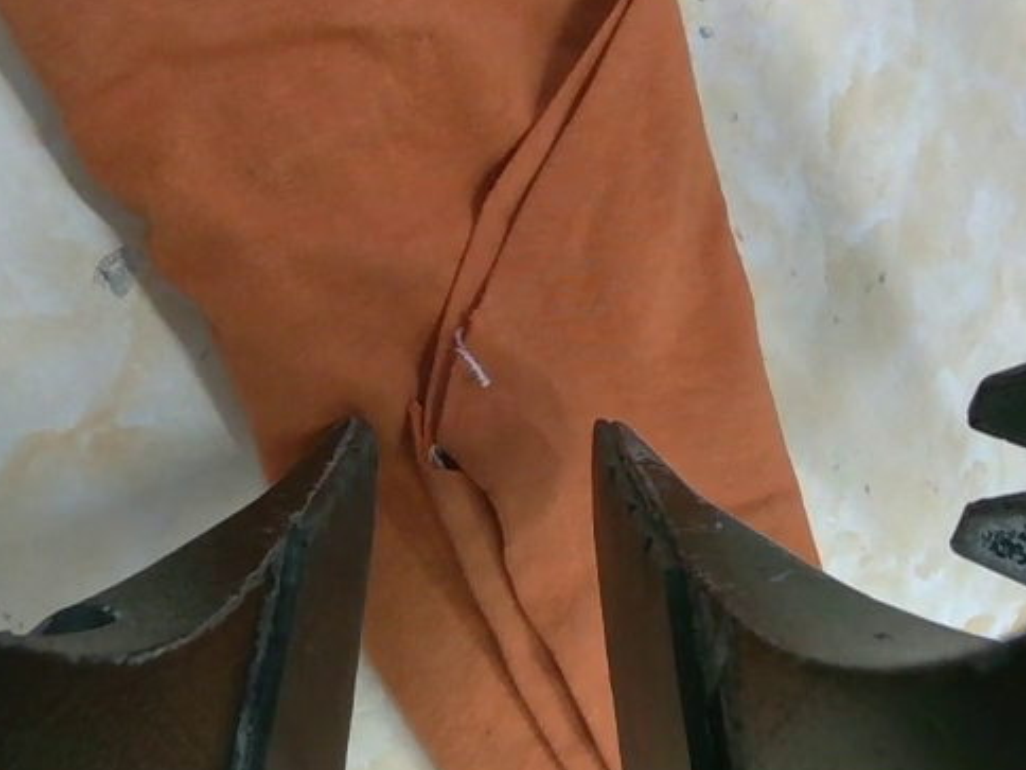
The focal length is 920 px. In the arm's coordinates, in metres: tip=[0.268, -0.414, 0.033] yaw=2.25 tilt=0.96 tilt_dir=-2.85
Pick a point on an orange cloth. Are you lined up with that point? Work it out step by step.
Orange cloth: at (338, 9)
Where the gripper would land if lowered straight down: (458, 439)
Gap right in the image ≈ -0.023 m
Gap up in the image ≈ 0.069 m
Image right, in the arm's axes = (cos(yaw), sin(yaw)) = (cos(2.25), sin(2.25)) = (-0.628, 0.778)
Image up, in the arm's axes = (-sin(yaw), cos(yaw)) = (-0.778, -0.628)
Move = gap right · image right + gap up · image up = -0.023 · (-0.628, 0.778) + 0.069 · (-0.778, -0.628) = (-0.039, -0.061) m
Goal = tip + move = (0.268, -0.414) + (-0.039, -0.061) = (0.229, -0.475) m
Length of the move = √((-0.039)² + (-0.061)²) = 0.072 m
Lined up (within 0.02 m)? 0.072 ≥ 0.02, so no
